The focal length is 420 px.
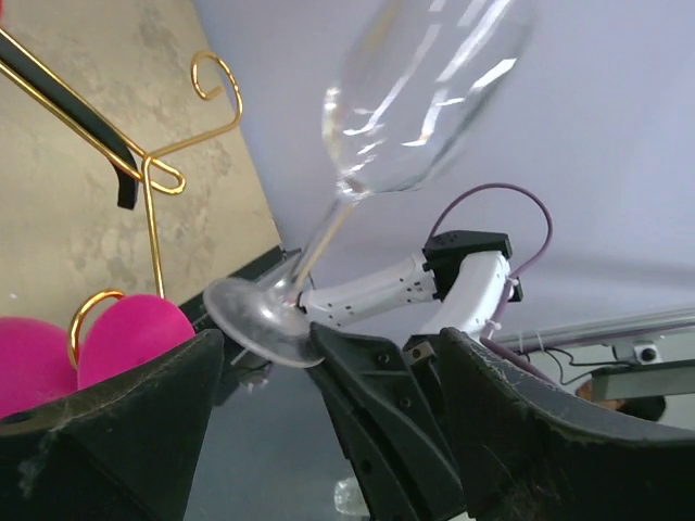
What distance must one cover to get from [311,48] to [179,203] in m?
0.40

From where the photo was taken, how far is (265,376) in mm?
739

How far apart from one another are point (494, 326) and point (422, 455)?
0.29m

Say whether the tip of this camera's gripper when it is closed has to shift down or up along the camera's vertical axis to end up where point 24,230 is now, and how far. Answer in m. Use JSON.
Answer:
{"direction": "up", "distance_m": 0.060}

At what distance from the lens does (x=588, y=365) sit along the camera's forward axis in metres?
0.77

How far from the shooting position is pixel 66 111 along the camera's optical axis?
0.681ft

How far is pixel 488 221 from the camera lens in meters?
0.80

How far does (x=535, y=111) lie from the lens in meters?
0.71

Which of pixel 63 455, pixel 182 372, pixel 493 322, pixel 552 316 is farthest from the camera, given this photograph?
pixel 552 316

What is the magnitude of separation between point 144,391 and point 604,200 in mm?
802

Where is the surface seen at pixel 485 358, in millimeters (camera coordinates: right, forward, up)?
(34, 109, -25)

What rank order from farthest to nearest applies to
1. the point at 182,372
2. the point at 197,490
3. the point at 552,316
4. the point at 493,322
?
the point at 552,316
the point at 197,490
the point at 493,322
the point at 182,372

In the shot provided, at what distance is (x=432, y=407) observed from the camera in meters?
0.26

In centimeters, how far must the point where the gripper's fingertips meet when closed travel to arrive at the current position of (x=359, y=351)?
10.0

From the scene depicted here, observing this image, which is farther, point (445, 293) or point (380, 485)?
point (445, 293)

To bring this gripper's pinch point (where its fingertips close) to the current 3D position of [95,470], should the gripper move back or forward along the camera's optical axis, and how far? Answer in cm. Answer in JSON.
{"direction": "back", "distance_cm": 7.5}

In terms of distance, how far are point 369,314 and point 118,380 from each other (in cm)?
52.8

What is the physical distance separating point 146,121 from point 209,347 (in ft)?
2.01

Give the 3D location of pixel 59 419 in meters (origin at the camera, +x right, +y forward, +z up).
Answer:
(-0.050, 0.071, -0.026)

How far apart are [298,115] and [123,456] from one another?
84.3 centimetres

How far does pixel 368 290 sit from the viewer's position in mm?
605

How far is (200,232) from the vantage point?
0.69 meters

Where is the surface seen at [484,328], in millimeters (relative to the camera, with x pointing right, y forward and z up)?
(141, 452, -69)

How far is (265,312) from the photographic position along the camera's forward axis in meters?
0.19

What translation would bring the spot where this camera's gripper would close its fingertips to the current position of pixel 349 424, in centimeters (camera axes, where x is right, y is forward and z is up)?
(0.6, 7.3, -5.9)

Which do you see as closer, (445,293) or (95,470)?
(95,470)

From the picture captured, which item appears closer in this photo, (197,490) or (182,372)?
(182,372)
